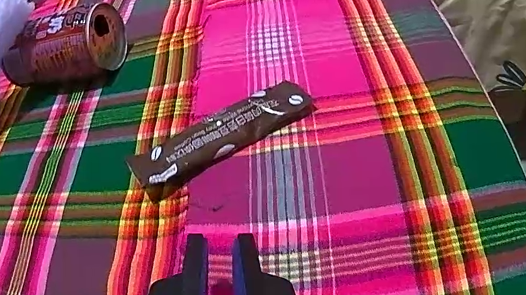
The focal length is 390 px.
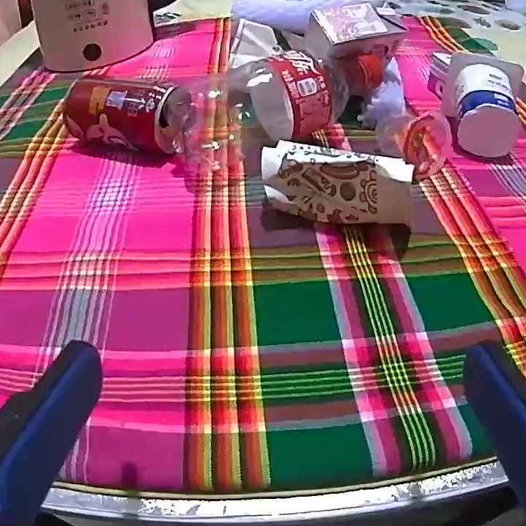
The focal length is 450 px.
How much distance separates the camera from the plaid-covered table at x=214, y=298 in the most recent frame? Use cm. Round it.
20
